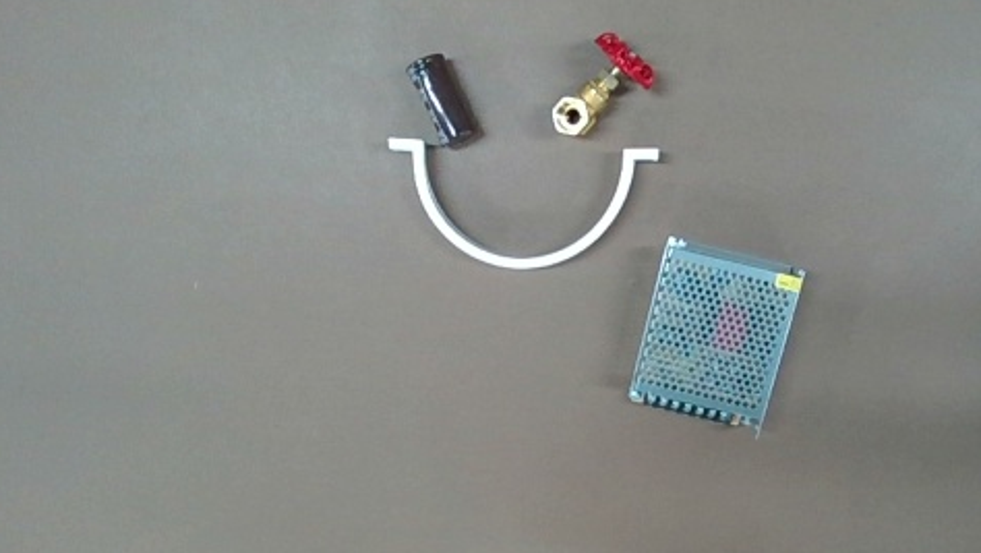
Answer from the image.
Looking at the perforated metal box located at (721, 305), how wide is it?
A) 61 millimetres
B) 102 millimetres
B

